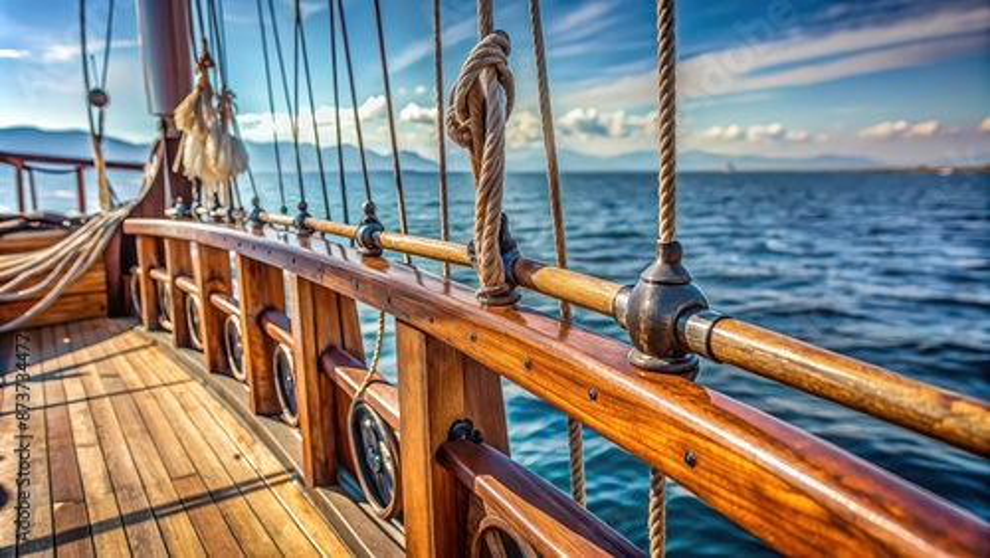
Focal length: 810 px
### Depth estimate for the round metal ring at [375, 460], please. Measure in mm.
1688 mm, roughly.

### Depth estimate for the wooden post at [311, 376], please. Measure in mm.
1878 mm, roughly.

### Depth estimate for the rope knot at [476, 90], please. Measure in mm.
1073 mm, roughly.

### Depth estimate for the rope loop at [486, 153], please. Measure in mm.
1076 mm, roughly.

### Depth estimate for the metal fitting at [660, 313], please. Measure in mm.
842 mm, roughly.

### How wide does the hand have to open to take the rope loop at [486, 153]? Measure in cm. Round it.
Around 7 cm across.

